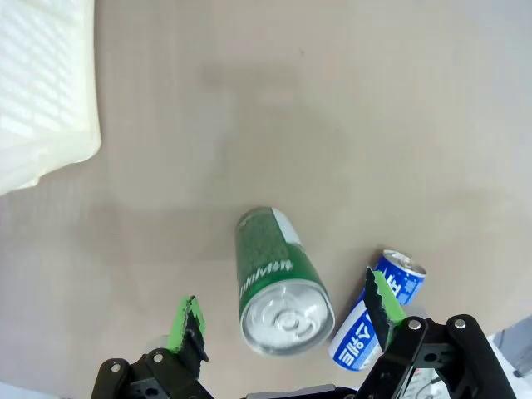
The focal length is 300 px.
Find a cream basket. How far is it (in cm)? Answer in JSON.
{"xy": [44, 92], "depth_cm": 14.0}
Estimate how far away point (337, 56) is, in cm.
23.7
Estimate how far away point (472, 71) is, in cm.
25.4
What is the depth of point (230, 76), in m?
0.232
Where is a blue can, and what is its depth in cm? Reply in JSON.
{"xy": [355, 337], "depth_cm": 28.3}
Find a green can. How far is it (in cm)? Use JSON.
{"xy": [278, 287], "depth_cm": 14.6}
